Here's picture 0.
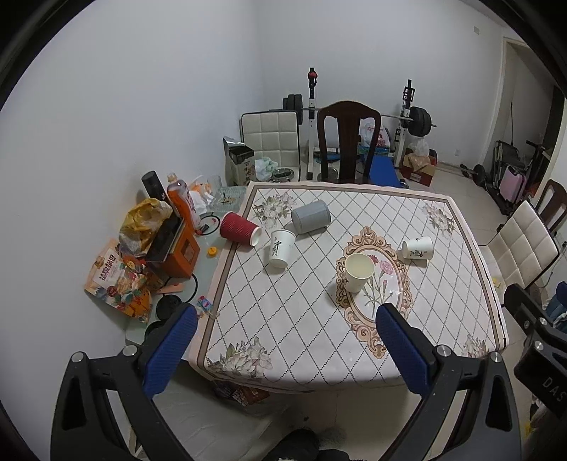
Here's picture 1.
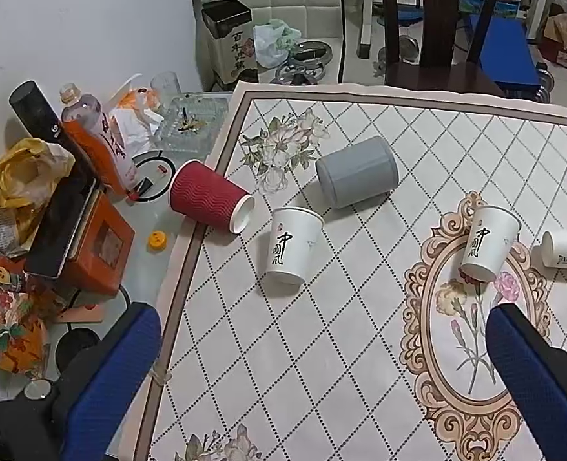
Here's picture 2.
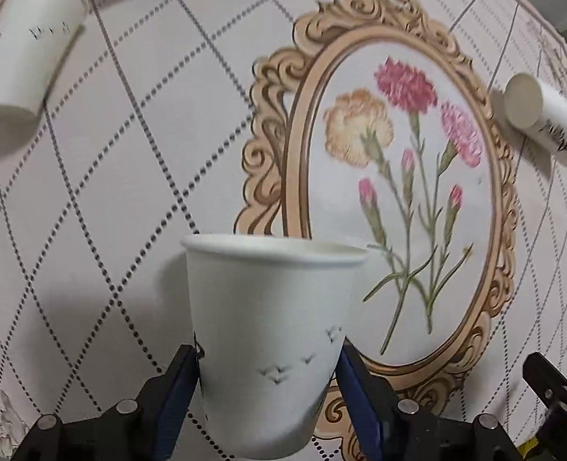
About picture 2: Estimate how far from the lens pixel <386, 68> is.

approximately 15.2cm

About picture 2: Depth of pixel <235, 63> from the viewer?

approximately 13.9cm

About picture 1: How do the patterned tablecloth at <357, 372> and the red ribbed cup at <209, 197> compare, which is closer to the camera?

the patterned tablecloth

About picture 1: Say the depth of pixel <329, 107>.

approximately 71.4cm

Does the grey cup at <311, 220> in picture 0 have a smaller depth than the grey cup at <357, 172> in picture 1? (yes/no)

no

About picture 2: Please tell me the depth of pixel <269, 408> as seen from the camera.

approximately 8.0cm

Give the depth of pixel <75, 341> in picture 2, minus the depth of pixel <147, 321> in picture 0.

-38.0cm

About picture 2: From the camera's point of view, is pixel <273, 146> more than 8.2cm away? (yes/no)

yes

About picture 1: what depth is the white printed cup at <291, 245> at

approximately 51.4cm

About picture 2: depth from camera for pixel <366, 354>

approximately 14.3cm

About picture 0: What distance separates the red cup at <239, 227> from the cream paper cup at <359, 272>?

approximately 35.6cm

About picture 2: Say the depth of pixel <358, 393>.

approximately 7.7cm

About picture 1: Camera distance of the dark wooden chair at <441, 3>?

approximately 104.7cm

